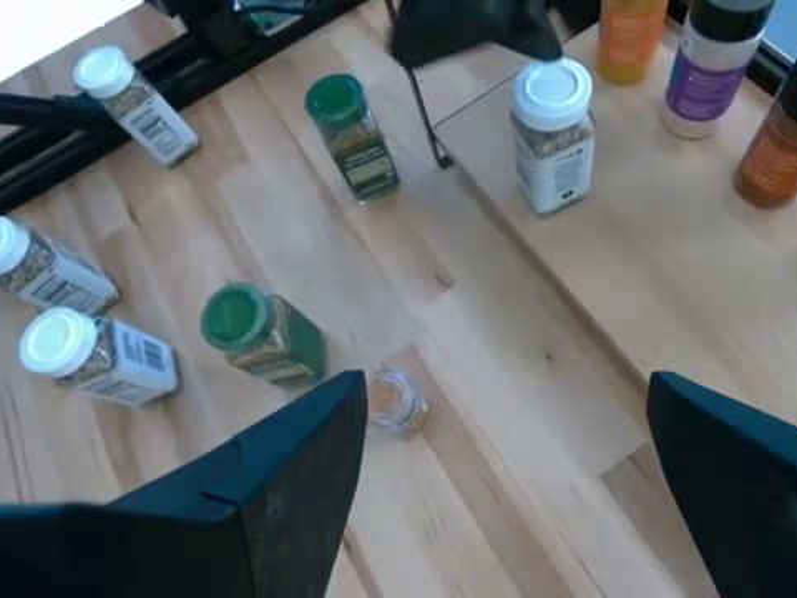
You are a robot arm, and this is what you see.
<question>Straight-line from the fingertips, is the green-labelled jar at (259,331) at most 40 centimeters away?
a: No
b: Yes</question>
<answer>b</answer>
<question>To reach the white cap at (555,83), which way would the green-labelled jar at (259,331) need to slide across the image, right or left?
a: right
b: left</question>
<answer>a</answer>
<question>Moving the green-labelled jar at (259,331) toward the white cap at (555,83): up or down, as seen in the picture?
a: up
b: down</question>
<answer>a</answer>
